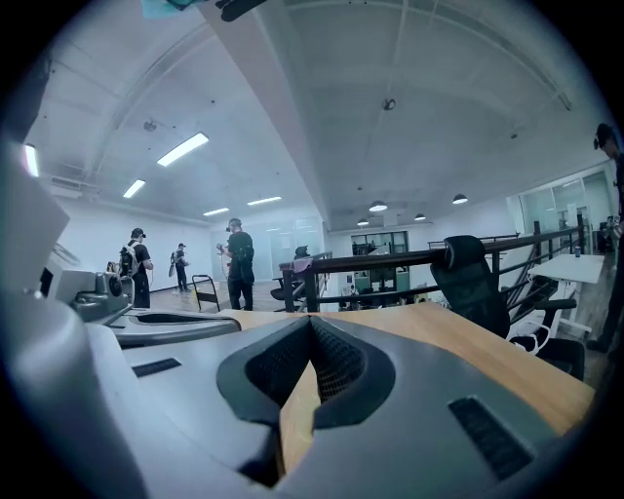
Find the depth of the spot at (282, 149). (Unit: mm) 3042mm
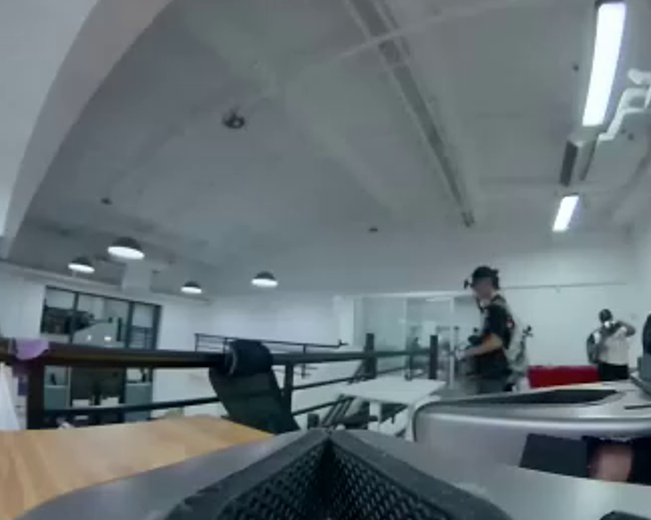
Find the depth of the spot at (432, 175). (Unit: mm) 4150mm
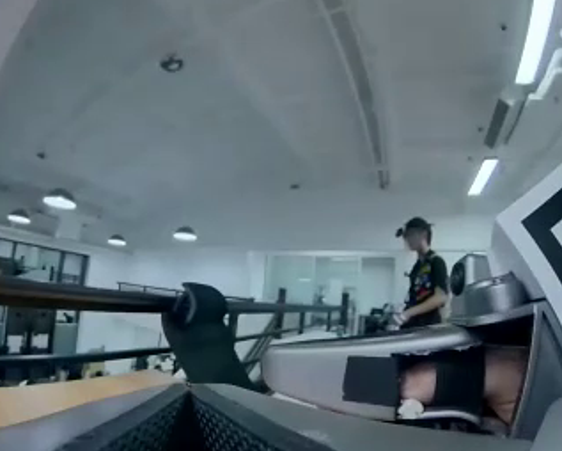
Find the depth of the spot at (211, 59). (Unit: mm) 2612mm
